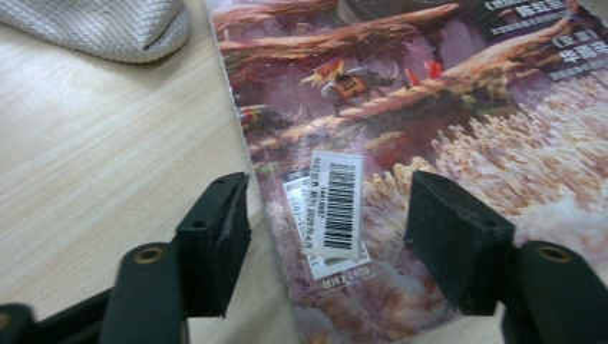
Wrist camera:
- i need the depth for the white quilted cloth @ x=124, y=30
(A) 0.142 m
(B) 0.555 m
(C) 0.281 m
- (A) 0.142 m
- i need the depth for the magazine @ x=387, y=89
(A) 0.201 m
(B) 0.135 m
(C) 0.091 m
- (B) 0.135 m
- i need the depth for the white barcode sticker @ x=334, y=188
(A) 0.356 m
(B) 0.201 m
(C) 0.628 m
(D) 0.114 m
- (D) 0.114 m
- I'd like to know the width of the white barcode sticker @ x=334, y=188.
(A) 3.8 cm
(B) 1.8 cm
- (B) 1.8 cm
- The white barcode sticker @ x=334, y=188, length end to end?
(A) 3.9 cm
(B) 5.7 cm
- (A) 3.9 cm
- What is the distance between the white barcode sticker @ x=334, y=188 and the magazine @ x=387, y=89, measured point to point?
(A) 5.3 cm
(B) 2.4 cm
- (A) 5.3 cm
